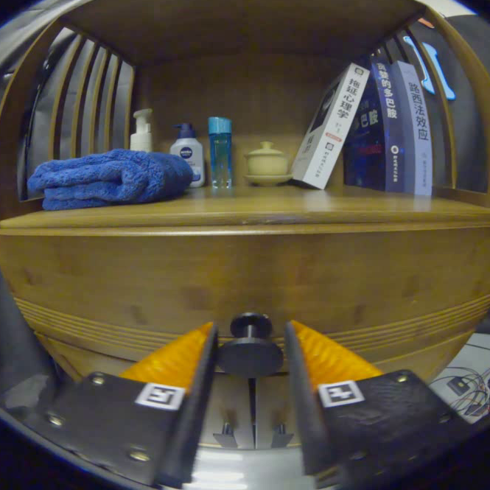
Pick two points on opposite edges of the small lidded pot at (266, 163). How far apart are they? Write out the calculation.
Physical size ≈ 6.8 cm
Opposite edges: (248, 165), (289, 161)
Size in the image = √((289 - 248)² + (165 - 161)²) = 41 px
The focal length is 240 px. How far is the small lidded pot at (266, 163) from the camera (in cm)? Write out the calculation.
Depth = focal length × physical size / size in the image = 240 × 6.8 / 41 = 39.8 cm
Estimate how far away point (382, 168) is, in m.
0.31
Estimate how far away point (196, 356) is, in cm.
10.0
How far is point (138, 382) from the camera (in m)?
0.06
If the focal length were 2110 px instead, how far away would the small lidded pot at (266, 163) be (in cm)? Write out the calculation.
Depth = focal length × physical size / size in the image = 2110 × 6.8 / 41 = 350.0 cm
